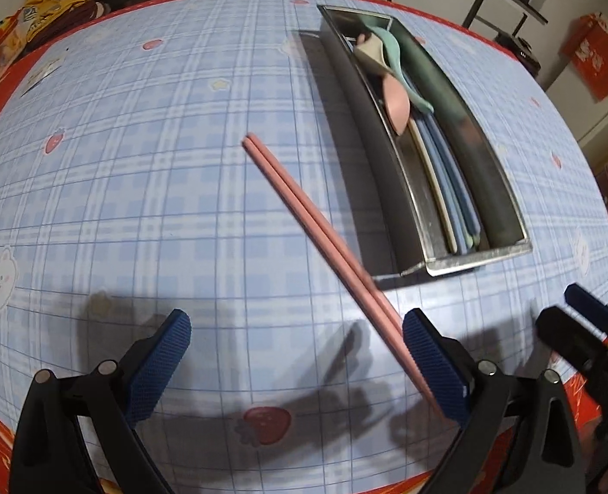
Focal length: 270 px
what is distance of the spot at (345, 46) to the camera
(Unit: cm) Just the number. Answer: 16
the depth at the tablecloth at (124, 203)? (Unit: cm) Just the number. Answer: 14
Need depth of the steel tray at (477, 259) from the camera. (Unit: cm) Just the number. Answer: 12
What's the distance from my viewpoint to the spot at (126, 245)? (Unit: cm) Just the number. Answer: 14
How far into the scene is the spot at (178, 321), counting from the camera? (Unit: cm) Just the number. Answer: 10
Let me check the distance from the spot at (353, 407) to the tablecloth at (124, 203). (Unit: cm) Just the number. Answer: 18
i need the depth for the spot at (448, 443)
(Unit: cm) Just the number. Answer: 12
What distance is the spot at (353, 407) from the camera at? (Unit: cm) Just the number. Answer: 12
